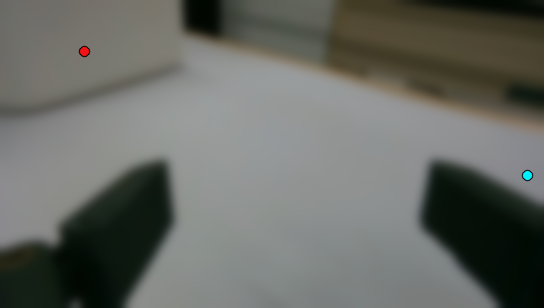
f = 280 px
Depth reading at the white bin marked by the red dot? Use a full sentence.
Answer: The distance between the camera and the white bin marked by the red dot comes out to 308 mm.
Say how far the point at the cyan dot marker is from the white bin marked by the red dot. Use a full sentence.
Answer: Measured point to point, the point at the cyan dot marker and the white bin marked by the red dot are 469 mm apart.
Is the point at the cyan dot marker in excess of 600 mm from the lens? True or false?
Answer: False
